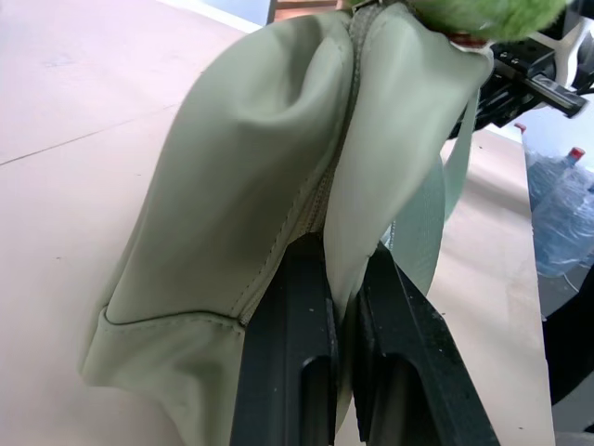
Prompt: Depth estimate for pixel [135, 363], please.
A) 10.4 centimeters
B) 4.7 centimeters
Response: A)

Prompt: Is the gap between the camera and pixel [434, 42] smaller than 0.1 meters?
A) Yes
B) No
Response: A)

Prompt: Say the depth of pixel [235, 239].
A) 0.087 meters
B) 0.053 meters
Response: A)

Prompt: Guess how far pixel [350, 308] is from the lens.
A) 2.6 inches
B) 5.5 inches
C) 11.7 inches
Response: A)

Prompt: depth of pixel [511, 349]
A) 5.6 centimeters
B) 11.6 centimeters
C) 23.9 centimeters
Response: C)

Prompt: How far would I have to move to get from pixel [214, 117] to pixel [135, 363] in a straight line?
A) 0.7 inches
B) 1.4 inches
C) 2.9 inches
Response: C)

